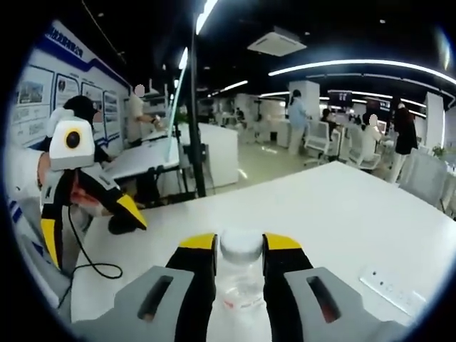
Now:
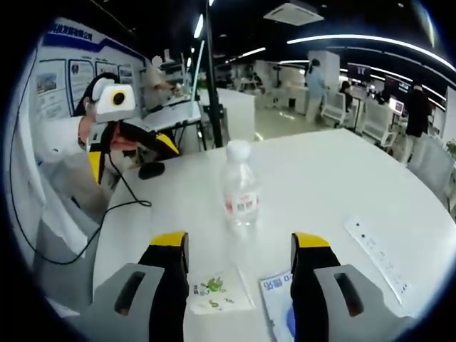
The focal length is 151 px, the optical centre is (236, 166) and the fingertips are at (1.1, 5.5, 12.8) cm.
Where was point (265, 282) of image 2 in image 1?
out of view
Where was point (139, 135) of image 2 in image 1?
[99, 192]
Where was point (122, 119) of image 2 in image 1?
[80, 167]
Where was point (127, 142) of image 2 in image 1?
[88, 197]
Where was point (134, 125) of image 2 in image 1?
[93, 177]
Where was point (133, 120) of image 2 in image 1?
[93, 168]
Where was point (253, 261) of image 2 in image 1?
out of view
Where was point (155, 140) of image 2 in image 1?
[115, 203]
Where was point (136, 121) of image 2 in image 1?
[96, 171]
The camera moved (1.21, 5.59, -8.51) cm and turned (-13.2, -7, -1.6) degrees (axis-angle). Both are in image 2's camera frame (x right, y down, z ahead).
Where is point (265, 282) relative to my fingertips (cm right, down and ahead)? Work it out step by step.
Match in image 1: out of view, so can't triangulate
Depth by eye ≈ 17.6 cm
Right of the camera ≈ 4.5 cm
Down from the camera ≈ 17.8 cm
From the fingertips = (right, down, depth) - fingertips = (4.5, 17.8, 17.6) - (1.1, 5.5, 12.8) = (3.4, 12.3, 4.8) cm
If I closed now, would that point be between the fingertips? no
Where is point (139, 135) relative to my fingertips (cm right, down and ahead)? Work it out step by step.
Match in image 1: (99, 192)
Lens distortion: too large to triangulate
Depth by eye ≈ 21.7 cm
Right of the camera ≈ -16.6 cm
Down from the camera ≈ -5.3 cm
From the fingertips = (right, down, depth) - fingertips = (-16.6, -5.3, 21.7) - (1.1, 5.5, 12.8) = (-17.7, -10.8, 8.9) cm
If I closed now, would that point be between the fingertips? no
